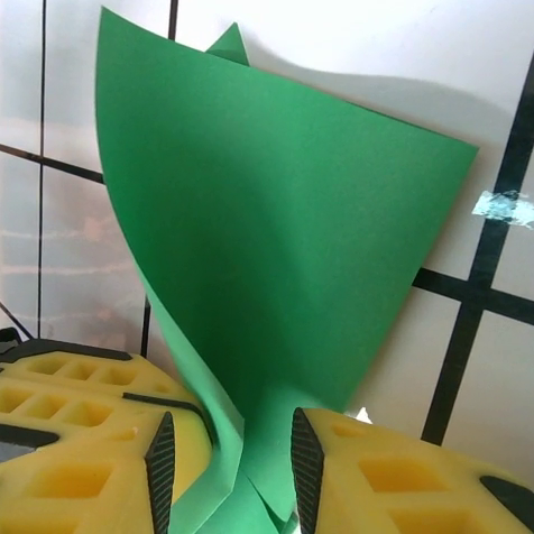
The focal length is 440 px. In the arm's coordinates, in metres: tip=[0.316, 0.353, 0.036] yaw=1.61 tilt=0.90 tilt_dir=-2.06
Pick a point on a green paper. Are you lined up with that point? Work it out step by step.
Green paper: pixel (281, 208)
Spot straight below the gripper: (301, 405)
Gap right in the picture ~ -0.003 m
Gap up in the picture ~ 0.048 m
Picture right, in the arm's axes = (cos(yaw), sin(yaw)) = (cos(1.61), sin(1.61)) = (-0.039, 0.999)
Picture up, in the arm's axes = (-sin(yaw), cos(yaw)) = (-0.999, -0.039)
Move = gap right * picture right + gap up * picture up = -0.003 * (-0.039, 0.999) + 0.048 * (-0.999, -0.039) = (-0.048, -0.005) m
New position = tip + move = (0.316, 0.353) + (-0.048, -0.005) = (0.268, 0.348) m
Distance to move = sqrt((-0.048)**2 + (-0.005)**2) = 0.048 m
Lined up (within 0.02 m)? 0.048 >= 0.02, so no
